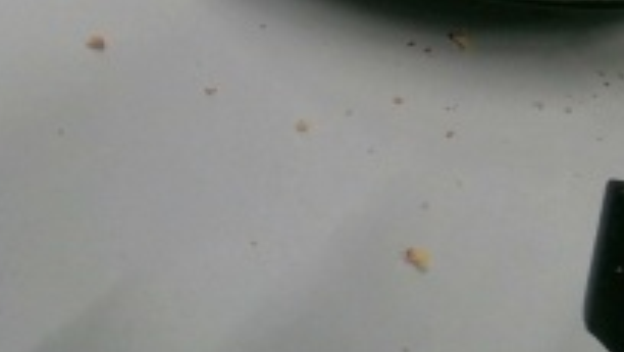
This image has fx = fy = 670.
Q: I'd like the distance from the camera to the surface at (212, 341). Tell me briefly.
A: I'd estimate 125 millimetres.
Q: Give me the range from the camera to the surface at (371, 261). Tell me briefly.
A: I'd say 143 millimetres.
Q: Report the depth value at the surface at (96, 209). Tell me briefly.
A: Close to 136 millimetres.
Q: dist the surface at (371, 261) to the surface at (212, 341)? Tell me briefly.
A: Roughly 38 millimetres.
